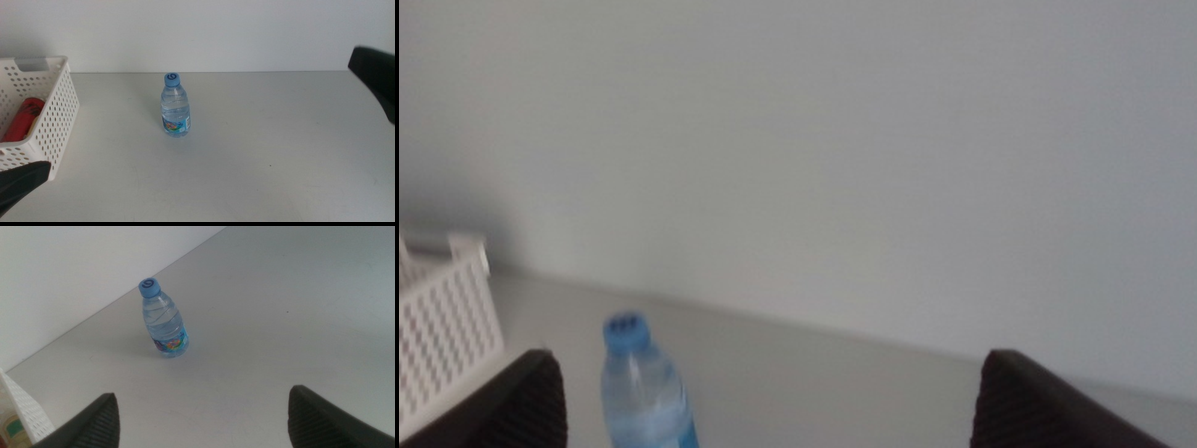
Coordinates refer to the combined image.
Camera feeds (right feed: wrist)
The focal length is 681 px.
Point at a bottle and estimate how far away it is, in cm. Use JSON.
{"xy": [649, 418], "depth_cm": 47.2}
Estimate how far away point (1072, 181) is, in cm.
51.2
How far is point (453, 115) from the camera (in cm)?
77.9
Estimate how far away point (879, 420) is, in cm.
58.3
